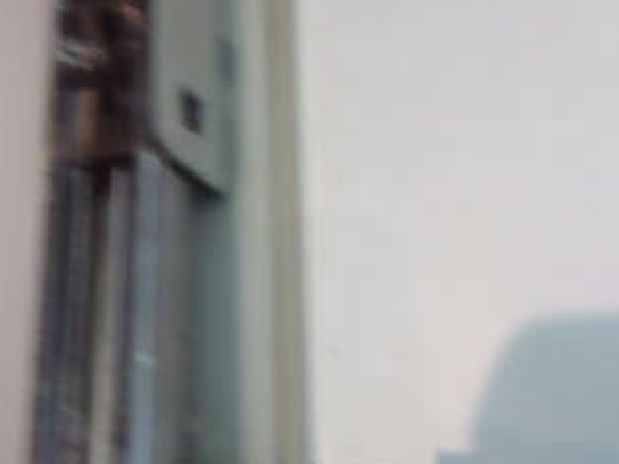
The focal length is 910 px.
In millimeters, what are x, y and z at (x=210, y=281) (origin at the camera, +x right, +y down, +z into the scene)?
(-16, 8, 150)

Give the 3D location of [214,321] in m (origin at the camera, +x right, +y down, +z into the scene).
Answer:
(-0.015, 0.015, 0.150)

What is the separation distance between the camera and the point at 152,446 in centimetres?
13.5

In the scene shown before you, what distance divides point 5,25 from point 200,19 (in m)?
0.059

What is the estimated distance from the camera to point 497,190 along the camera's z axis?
147mm

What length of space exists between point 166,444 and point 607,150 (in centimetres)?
8.1

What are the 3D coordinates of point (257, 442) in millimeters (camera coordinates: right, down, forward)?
(-8, 34, 147)

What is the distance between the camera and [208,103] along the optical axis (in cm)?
15.2

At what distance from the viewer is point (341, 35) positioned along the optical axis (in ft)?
0.540

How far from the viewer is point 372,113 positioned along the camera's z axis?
158 mm

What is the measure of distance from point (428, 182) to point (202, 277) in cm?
4.0

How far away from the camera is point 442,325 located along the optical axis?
144mm

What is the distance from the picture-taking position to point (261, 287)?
156 millimetres

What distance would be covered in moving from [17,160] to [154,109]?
5.1 cm

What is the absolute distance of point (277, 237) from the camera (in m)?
0.159

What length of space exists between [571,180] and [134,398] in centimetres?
7.4

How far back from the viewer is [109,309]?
0.137m

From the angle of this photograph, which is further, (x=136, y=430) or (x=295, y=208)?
(x=295, y=208)

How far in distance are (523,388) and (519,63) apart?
54 mm

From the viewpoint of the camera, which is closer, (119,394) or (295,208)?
(119,394)
